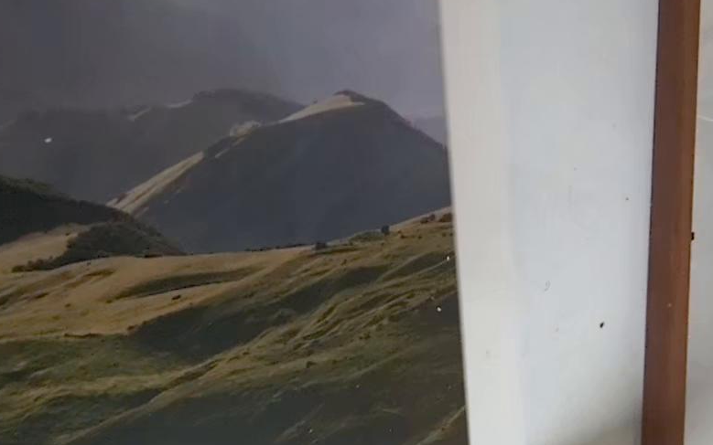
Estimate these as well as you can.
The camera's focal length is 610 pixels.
<question>From where this photo was taken, how far away is pixel (682, 108)?
Options: 22.1 centimeters | 14.6 centimeters | 33.5 centimeters | 9.6 centimeters</question>
<answer>33.5 centimeters</answer>
<question>From where this photo was taken, how far away is pixel (423, 169)?
Options: 56.4 centimeters | 27.9 centimeters | 113.9 centimeters</question>
<answer>27.9 centimeters</answer>
<question>From where this photo was taken, how far away is pixel (428, 322)?
Options: 13.2 centimeters | 26.9 centimeters | 6.4 centimeters | 54.9 centimeters</question>
<answer>26.9 centimeters</answer>
<question>From where this photo was taken, how far away is pixel (195, 29)?
Options: 25.3 centimeters | 17.2 centimeters</question>
<answer>25.3 centimeters</answer>
